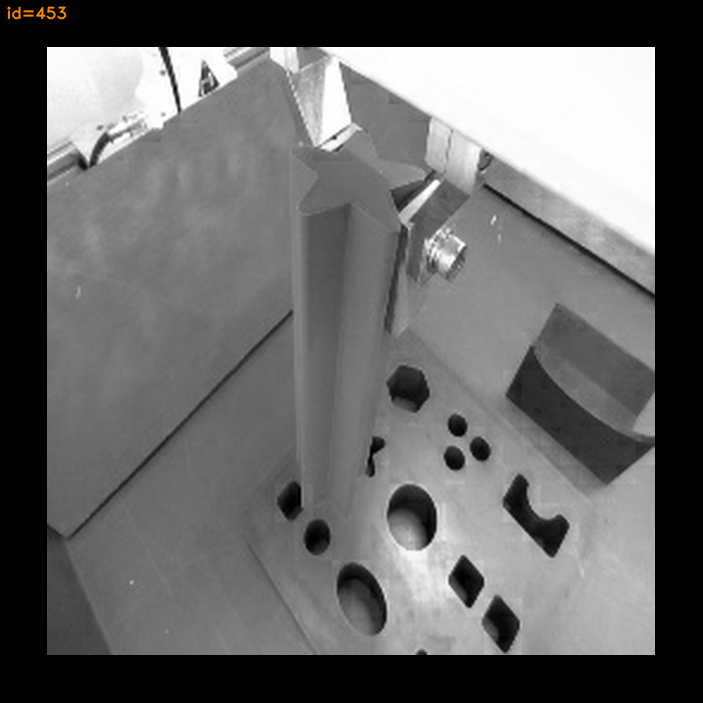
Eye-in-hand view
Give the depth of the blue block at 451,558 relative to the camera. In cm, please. The camera is 30.5 cm from the blue block at 451,558.
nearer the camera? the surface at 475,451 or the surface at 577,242 That would be the surface at 475,451.
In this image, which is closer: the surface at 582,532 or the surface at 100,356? The nearer one is the surface at 582,532.
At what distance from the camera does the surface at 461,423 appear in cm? 36.5 cm or so.
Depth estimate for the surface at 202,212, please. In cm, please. 41.1 cm from the camera.
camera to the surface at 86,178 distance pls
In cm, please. It's 35.2 cm away.
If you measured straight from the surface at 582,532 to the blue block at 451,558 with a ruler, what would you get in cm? About 11.4 cm, straight-line.
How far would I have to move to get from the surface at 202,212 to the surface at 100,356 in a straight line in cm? Looks like 15.4 cm.
